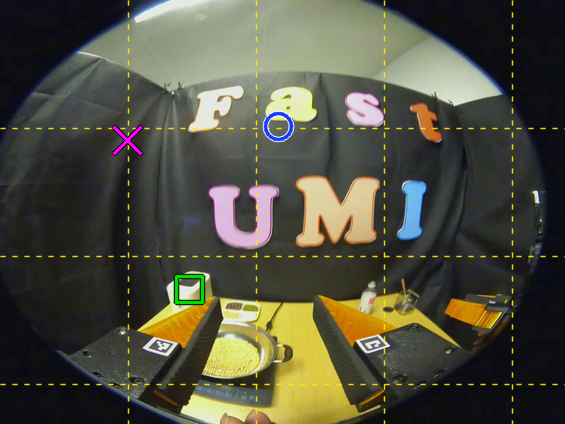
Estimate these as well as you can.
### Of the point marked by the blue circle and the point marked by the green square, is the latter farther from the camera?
no

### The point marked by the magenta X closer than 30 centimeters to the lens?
no

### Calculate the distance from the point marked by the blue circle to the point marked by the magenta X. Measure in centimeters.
68.7

